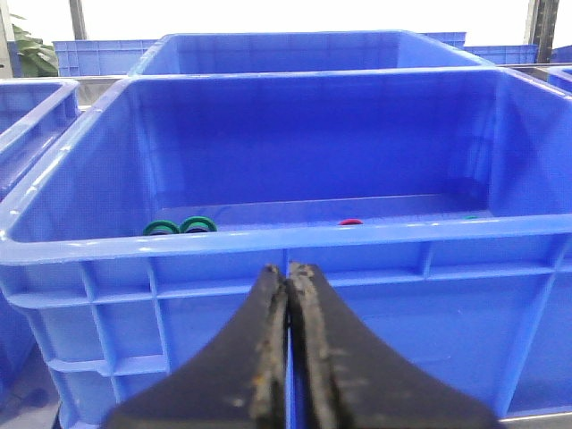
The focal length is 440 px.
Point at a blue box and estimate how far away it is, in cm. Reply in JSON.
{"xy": [180, 54], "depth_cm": 77.3}
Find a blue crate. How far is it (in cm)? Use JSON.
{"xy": [80, 57], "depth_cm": 142.6}
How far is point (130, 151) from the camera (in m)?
0.442
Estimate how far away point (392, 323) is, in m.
0.241
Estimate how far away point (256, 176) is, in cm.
53.1
